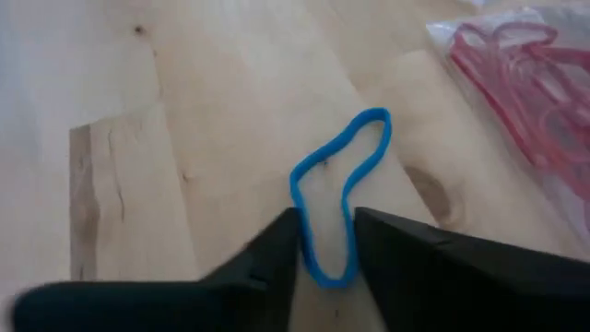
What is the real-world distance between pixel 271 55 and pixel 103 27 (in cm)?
9.8

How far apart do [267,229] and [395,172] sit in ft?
0.172

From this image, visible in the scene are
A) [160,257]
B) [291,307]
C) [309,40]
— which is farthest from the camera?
[309,40]

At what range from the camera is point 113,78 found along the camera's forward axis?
142 mm

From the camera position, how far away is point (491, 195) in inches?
3.97

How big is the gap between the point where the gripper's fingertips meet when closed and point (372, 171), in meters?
0.025

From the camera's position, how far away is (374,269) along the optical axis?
84 millimetres

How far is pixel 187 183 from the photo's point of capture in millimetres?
116

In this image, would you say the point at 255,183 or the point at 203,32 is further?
the point at 203,32

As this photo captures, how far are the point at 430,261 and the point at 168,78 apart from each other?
0.133 m

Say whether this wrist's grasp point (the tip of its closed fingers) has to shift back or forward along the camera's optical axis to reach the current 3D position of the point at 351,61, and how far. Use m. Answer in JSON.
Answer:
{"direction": "forward", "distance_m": 0.022}

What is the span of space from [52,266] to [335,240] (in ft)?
0.325

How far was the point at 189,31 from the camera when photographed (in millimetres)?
154

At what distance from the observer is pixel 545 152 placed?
0.107 meters

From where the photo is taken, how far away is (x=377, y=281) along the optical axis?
0.083m

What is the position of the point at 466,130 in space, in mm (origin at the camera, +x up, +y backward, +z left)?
(14, -113, -65)

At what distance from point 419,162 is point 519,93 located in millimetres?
55

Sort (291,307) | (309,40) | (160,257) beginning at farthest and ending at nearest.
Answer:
(309,40) → (160,257) → (291,307)

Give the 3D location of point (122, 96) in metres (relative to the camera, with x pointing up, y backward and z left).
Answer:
(0.033, -0.137, 0.080)

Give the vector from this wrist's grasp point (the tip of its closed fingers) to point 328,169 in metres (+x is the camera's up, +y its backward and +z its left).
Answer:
(0.018, -0.001, -0.001)

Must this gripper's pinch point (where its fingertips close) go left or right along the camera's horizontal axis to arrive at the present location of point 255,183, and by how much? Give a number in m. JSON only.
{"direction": "left", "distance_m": 0.025}

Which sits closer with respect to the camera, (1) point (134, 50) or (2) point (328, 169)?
(2) point (328, 169)

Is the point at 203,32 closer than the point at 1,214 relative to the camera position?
No

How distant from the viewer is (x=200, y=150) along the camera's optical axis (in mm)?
122

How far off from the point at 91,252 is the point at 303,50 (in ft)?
0.385

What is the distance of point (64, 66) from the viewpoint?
0.146m

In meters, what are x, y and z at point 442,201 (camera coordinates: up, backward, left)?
(-0.011, -0.101, -0.049)
